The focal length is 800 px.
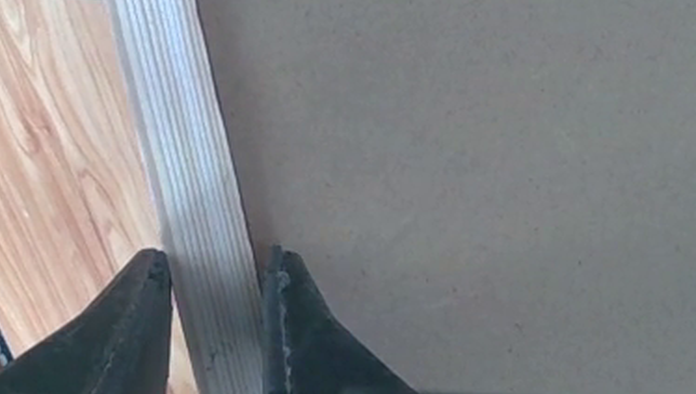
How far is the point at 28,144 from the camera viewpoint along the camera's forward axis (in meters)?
0.33

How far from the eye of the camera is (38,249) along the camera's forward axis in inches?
13.21

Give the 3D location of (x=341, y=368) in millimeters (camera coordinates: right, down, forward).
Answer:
(-1, 19, 91)

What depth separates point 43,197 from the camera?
12.97 inches

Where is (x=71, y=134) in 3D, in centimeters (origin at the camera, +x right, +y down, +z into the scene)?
(-11.5, -2.6, 32.0)

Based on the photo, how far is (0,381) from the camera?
0.08 meters

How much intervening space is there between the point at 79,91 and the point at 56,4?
36 mm

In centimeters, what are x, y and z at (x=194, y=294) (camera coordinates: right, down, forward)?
(-2.9, 1.8, 14.8)

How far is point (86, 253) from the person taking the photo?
0.33 m

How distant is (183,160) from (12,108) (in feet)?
0.71

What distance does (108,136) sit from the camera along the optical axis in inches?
12.50

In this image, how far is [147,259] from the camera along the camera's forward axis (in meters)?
0.14

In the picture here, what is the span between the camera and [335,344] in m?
0.10

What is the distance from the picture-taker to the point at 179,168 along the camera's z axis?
0.14 m

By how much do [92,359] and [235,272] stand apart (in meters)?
0.06
